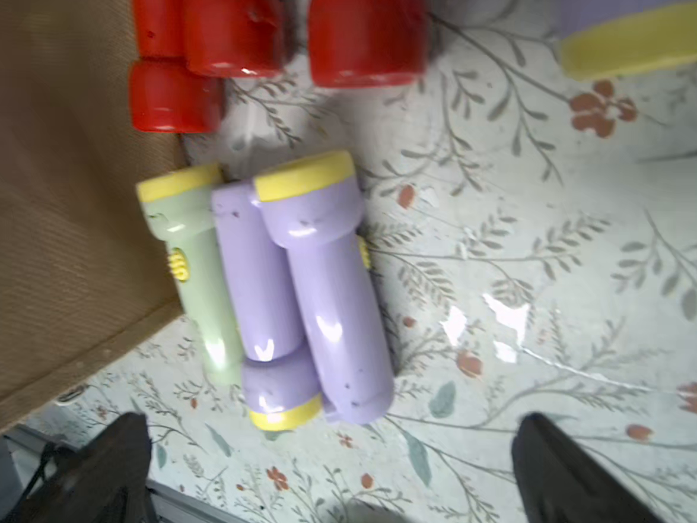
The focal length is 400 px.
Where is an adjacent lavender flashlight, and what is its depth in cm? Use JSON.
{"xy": [312, 205], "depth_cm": 16.8}
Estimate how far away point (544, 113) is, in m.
0.152
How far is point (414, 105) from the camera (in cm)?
17.6
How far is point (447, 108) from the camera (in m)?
0.170
